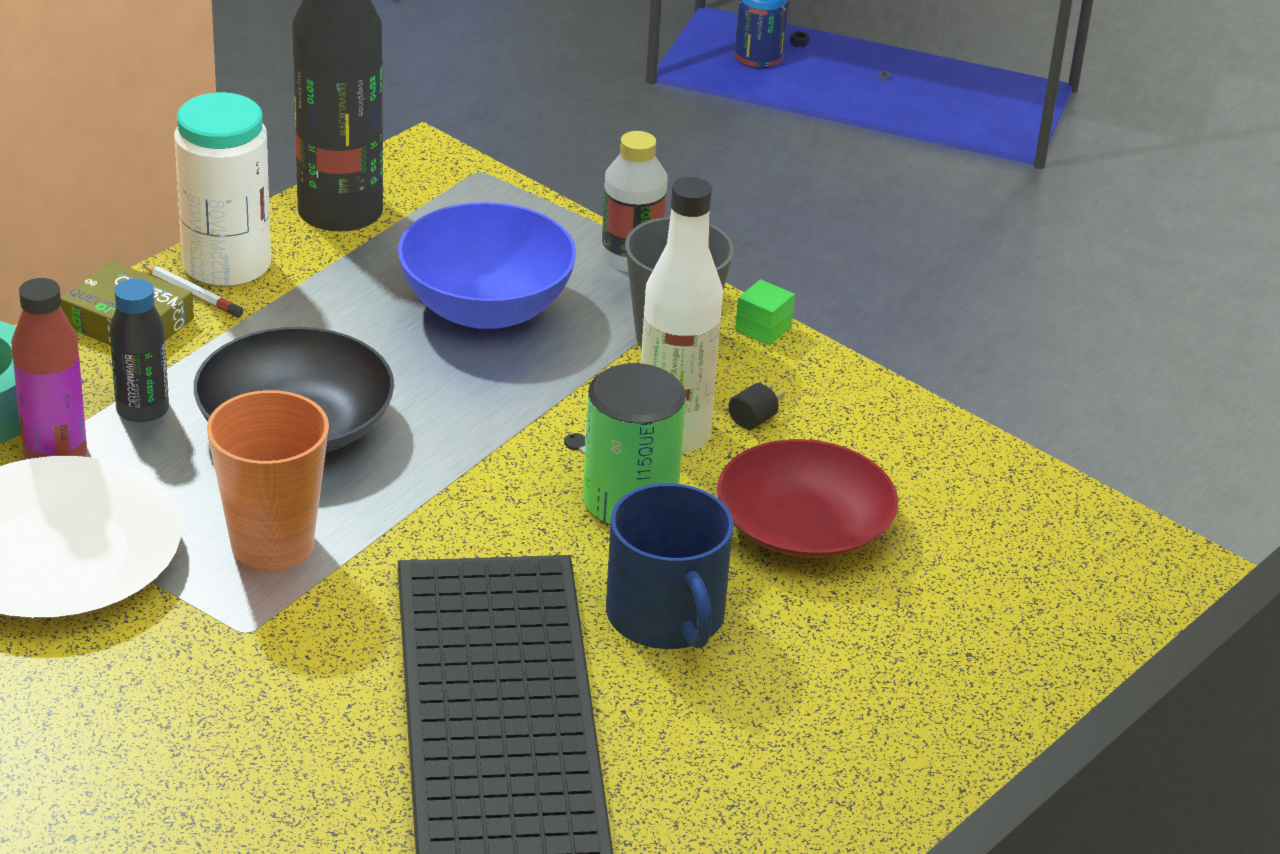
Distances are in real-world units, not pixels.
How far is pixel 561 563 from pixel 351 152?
0.505 meters

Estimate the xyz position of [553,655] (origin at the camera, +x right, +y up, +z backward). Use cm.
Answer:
(-6.2, -16.3, -194.5)

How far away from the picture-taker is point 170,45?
2705 mm

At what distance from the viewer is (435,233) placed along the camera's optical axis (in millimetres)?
2333

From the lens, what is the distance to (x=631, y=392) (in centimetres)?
204.6

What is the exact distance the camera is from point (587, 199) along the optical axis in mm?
3816

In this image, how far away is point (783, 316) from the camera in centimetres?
229.4

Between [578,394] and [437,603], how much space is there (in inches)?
11.81

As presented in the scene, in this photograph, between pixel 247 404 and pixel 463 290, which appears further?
pixel 463 290

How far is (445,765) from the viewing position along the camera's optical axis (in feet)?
6.072

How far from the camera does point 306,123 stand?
2.343 metres

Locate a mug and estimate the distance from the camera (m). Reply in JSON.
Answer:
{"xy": [664, 585], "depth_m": 1.946}

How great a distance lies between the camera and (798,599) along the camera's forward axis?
2.034 metres

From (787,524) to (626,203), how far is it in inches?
14.74

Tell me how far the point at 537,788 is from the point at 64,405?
512 millimetres

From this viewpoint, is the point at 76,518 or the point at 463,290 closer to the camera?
the point at 76,518

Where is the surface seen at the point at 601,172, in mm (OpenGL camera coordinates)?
(-55, 363, -3875)
